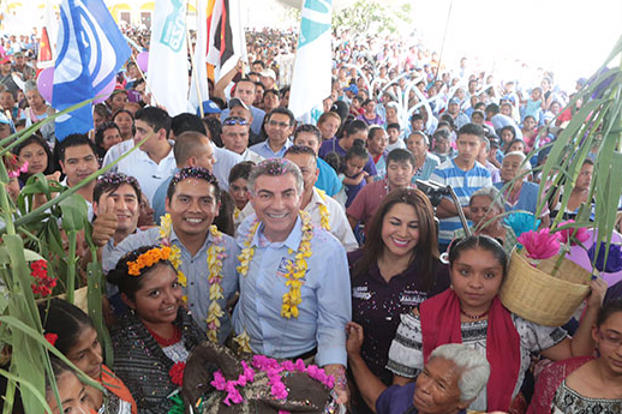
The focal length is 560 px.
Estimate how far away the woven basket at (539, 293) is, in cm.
222.5
